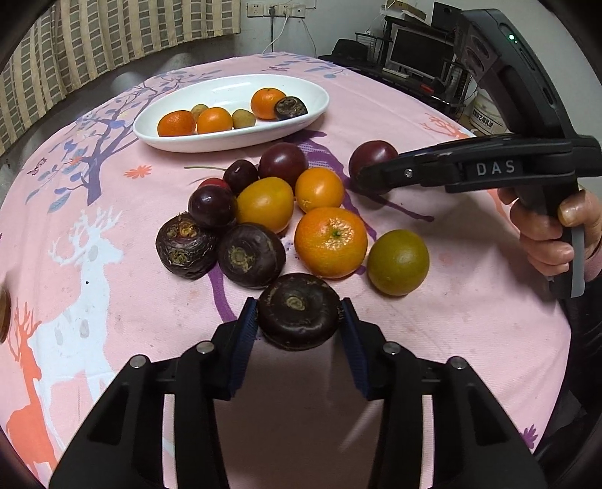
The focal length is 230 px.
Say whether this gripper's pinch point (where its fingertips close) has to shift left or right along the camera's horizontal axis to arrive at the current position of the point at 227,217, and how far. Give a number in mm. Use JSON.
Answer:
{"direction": "left", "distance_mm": 40}

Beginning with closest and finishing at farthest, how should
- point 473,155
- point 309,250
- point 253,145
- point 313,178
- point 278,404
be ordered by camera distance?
point 473,155 → point 278,404 → point 309,250 → point 313,178 → point 253,145

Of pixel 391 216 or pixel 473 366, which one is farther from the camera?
pixel 391 216

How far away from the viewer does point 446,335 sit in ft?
0.38

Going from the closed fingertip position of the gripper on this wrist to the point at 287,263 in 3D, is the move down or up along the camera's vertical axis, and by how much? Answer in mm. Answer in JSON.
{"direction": "up", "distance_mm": 25}

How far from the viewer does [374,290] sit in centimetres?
13.5

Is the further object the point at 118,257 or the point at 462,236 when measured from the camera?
the point at 462,236

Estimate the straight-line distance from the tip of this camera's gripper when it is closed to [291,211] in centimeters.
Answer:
6.1

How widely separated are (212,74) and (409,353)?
0.64 m

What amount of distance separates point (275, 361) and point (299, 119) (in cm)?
19.8

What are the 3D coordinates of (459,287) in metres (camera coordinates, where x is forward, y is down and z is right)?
(0.135, 0.028, 0.116)

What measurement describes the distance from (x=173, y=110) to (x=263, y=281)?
31.6cm

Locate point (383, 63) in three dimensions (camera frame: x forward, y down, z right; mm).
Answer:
(1111, -1246, 582)

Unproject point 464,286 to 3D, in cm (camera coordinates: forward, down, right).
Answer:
(13.5, 2.8, 12.1)

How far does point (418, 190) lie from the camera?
19.3cm

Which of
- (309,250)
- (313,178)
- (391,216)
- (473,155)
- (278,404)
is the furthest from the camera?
(391,216)

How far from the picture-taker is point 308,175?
152mm

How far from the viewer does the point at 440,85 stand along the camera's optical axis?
705 millimetres

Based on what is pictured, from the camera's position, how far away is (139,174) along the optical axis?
7.50 inches

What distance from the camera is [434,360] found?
0.351 feet

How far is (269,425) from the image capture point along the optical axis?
88 mm

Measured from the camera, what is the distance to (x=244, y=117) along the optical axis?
0.681ft

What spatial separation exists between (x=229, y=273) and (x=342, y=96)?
34.6 cm

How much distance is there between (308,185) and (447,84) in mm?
1243

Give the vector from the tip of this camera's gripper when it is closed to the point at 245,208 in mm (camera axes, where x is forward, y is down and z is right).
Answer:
(4, -58, -31)

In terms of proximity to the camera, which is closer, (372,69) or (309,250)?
(309,250)

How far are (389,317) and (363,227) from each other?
55 millimetres
